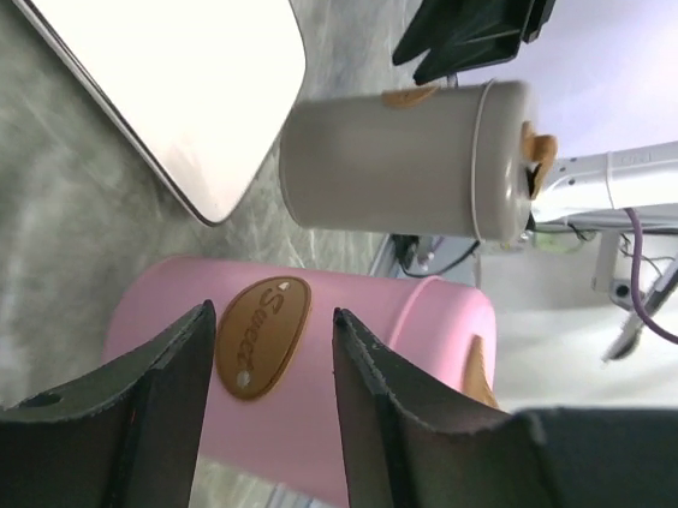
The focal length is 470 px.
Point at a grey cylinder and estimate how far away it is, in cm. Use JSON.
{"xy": [402, 162], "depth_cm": 30.4}
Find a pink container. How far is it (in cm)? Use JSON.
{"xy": [281, 437], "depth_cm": 18.3}
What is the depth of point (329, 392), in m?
0.175
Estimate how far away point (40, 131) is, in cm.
19.3
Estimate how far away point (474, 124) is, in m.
0.279
